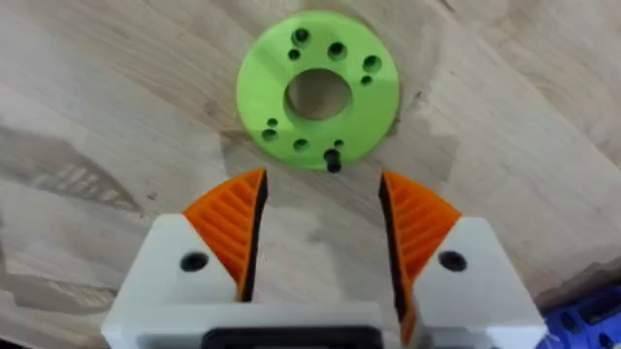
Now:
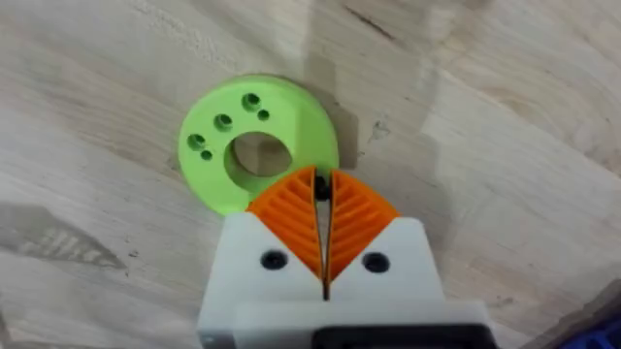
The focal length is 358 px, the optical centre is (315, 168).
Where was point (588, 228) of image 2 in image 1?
[583, 214]
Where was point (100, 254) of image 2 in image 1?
[117, 194]
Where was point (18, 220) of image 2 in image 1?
[35, 149]
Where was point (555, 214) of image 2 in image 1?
[558, 199]
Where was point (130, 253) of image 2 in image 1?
[149, 195]
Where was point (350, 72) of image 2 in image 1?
[405, 38]
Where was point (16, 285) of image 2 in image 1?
[22, 216]
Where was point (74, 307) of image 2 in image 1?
[80, 245]
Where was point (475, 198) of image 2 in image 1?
[492, 176]
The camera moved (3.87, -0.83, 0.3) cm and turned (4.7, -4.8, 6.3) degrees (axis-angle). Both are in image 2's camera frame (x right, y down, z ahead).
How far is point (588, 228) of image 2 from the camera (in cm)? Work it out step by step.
Match in image 1: (583, 214)
Lens distortion: small
Corrected for the turn = (583, 214) rotated by (-4.7, 4.8, -6.3) degrees = (642, 214)
Disparity in x = 642 - 588 = 54 px
Pixels from centre = 642 - 315 = 327 px
Depth = (focal length · move right - pixels from centre · move ahead) / disparity = (358 · 3.87 - 327 · 0.3) / 54 = (1385.46 - 98.1) / 54 = 1287.36 / 54 = 23.8 cm
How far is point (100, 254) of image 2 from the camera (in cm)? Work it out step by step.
Match in image 1: (117, 194)
Lens distortion: small
Corrected for the turn = (117, 194) rotated by (-4.7, 4.8, -6.3) degrees = (158, 241)
Disparity in x = 158 - 100 = 58 px
Pixels from centre = 158 - 315 = -157 px
Depth = (focal length · move right - pixels from centre · move ahead) / disparity = (358 · 3.87 - (-157) · 0.3) / 58 = (1385.46 - (-47.1)) / 58 = 1432.56 / 58 = 24.7 cm
